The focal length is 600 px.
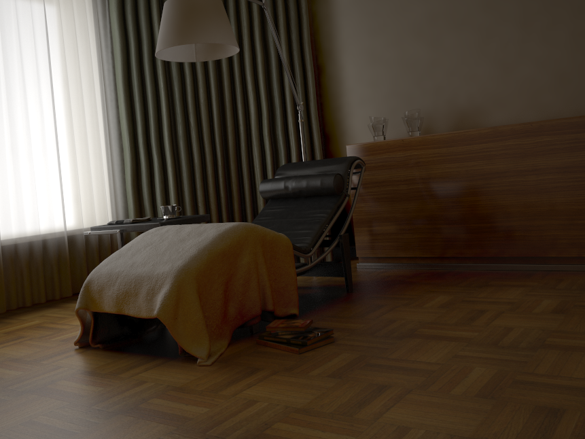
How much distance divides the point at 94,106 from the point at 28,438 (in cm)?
294

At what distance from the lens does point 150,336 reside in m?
2.95

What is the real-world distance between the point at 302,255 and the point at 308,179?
0.61 m

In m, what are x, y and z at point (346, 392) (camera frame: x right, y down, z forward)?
(0.17, 0.55, 1.96)

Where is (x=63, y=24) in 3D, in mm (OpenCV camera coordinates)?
(-1615, -1376, 4136)

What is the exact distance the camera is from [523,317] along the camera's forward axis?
2648 mm

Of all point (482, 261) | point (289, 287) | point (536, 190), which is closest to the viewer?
point (289, 287)

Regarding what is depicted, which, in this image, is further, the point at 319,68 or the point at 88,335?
the point at 319,68

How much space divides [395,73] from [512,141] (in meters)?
1.20

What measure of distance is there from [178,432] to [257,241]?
3.91ft

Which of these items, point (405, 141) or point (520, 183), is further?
point (405, 141)

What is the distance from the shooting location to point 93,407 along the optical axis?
80.4 inches

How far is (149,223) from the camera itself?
3.36 metres

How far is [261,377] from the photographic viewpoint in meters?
2.19

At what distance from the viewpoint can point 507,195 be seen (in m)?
3.70

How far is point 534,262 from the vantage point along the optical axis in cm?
369

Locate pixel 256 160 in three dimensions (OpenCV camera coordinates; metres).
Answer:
(-0.28, -0.46, 4.66)

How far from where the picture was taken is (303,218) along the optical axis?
11.6ft

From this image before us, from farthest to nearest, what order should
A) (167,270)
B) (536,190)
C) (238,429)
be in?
(536,190), (167,270), (238,429)

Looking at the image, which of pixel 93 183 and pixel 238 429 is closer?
pixel 238 429

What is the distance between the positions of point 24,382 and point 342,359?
1243 millimetres

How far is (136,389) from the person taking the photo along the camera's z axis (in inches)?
86.1

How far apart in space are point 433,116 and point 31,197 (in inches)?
112
